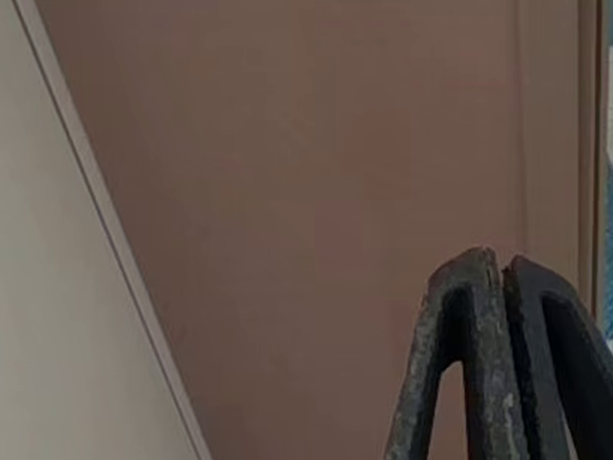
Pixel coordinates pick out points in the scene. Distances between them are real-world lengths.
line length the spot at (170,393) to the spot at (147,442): 68 mm.
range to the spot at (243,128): 709 mm.
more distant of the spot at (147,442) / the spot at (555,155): The spot at (555,155).
